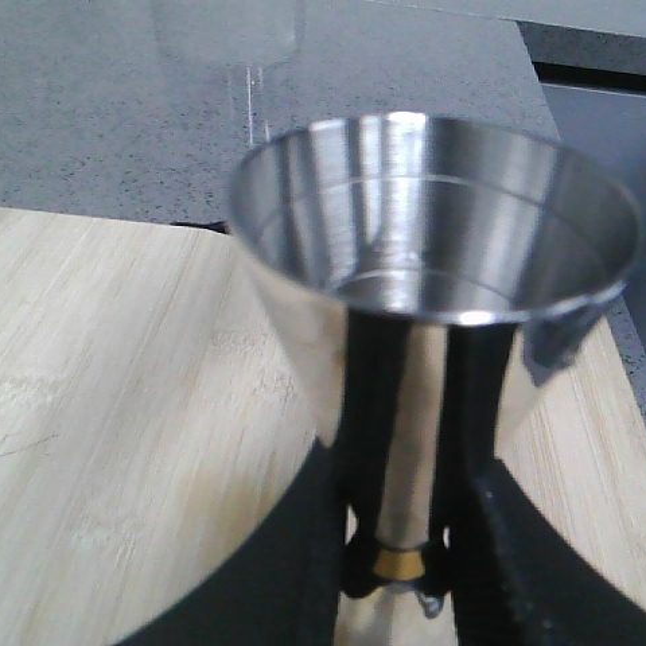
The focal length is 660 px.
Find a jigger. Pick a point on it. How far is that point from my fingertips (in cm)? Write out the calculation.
Where the fingertips would meet: pixel (402, 485), depth ≈ 11.6 cm
Jigger: pixel (438, 259), depth ≈ 12.2 cm
Ahead = object depth - fingertip depth = 12.2 - 11.6 = 0.6 cm
Right of the fingertips ≈ 0.7 cm
Down from the fingertips ≈ -4.0 cm
Total distance = √(ahead² + right² + down²) = √(0.6² + 0.7² + (-4.0)²) = 4.1 cm
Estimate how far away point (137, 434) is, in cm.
20.9
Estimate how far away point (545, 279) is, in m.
0.111
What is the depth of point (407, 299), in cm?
12.3
